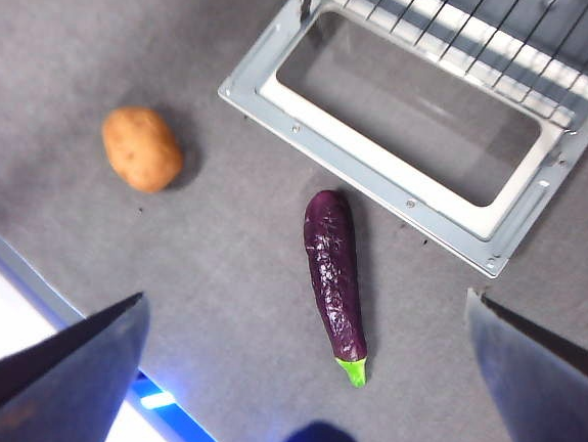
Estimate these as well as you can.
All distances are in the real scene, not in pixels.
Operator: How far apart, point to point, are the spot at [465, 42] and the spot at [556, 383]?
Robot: Best guess: 36.5 centimetres.
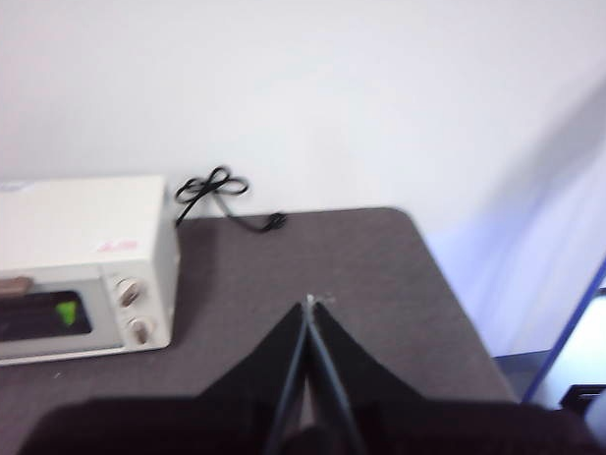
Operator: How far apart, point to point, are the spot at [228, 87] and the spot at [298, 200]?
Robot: Best guess: 30.0 centimetres.
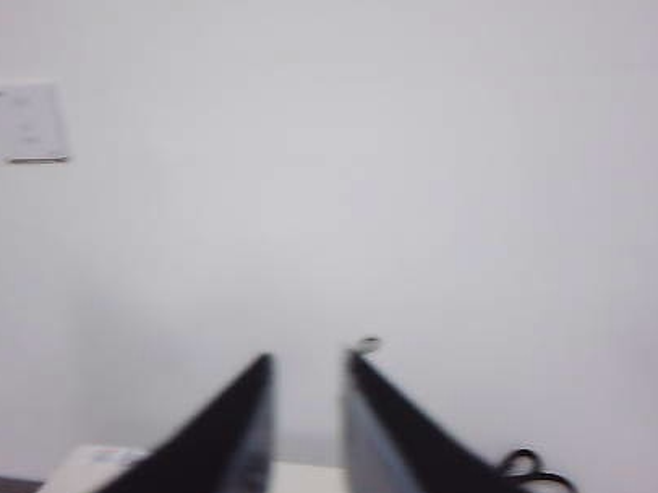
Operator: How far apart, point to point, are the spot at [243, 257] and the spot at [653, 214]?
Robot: Best guess: 43.8 centimetres.
